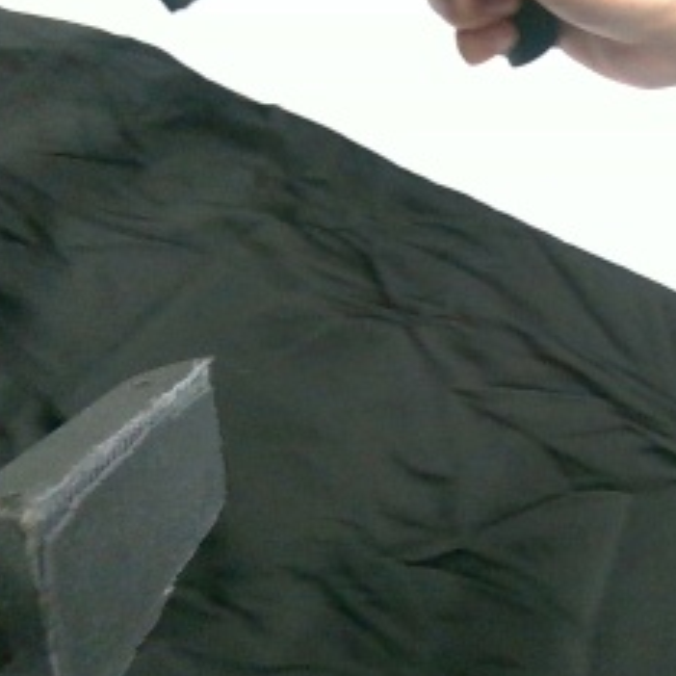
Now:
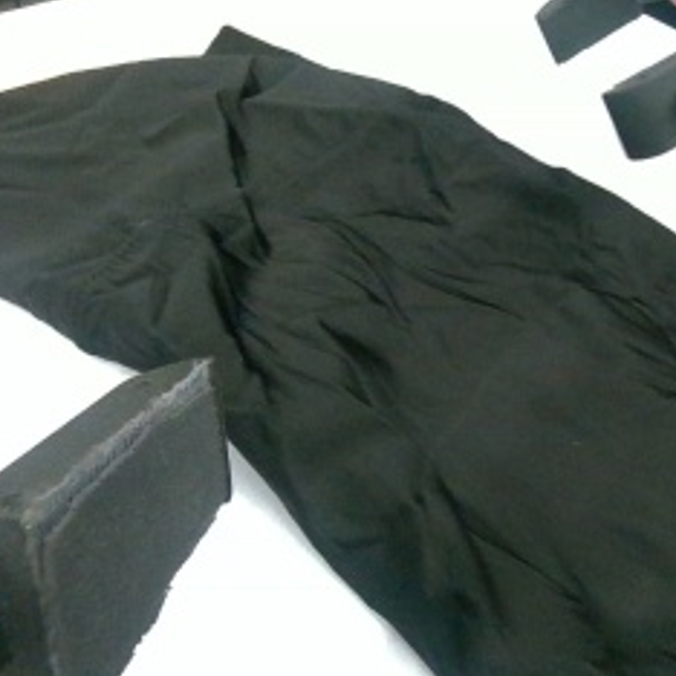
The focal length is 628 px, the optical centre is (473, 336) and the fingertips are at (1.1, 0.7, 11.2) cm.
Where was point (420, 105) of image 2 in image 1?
[109, 45]
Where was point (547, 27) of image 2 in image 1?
out of view
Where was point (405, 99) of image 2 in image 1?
[93, 39]
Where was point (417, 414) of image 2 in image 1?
[51, 353]
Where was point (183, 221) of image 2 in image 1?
out of view
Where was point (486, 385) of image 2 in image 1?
[151, 321]
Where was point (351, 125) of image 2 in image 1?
[19, 66]
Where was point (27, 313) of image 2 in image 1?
out of view
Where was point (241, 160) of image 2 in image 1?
out of view
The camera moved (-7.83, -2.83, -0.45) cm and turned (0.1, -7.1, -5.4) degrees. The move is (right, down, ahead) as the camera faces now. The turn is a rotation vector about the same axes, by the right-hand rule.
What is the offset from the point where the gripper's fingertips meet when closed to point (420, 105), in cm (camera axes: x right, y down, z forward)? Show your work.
In image 1: (109, 45)
Lens distortion: small
Without the rotation = (109, 45) rotated by (-0.1, 7.1, 5.4) degrees = (233, 36)
Parallax in x = 233 - 420 = -187 px
Pixels from centre = 233 - 473 = -240 px
Depth = (focal length * move right - pixels from centre * move ahead) / parallax = (628 * (-7.83) - (-240) * (-0.45)) / (-187) = (-4917.24 - 108) / (-187) = -5025.24 / (-187) = 26.9 cm
Right of the camera = (x - centre x) * depth / focal length = (420 - 473) * 26.9 / 628 = -2.3 cm
Down from the camera = (y - centre y) * depth / focal length = (105 - 336) * 26.9 / 628 = -9.9 cm
Offset = (right, down, depth) - fingertips = (-2.3, -9.9, 26.9) - (1.1, 0.7, 11.2) = (-3.4, -10.6, 15.7) cm
Would the fingertips close on that exact spot? no
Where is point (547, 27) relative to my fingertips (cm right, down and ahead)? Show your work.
In image 1: out of view, so can't triangulate
Depth ≈ 25.3 cm
Right of the camera ≈ 3.0 cm
Down from the camera ≈ -12.6 cm
Offset = (right, down, depth) - fingertips = (3.0, -12.6, 25.3) - (1.1, 0.7, 11.2) = (1.9, -13.3, 14.1) cm
Would the fingertips close on that exact spot? no
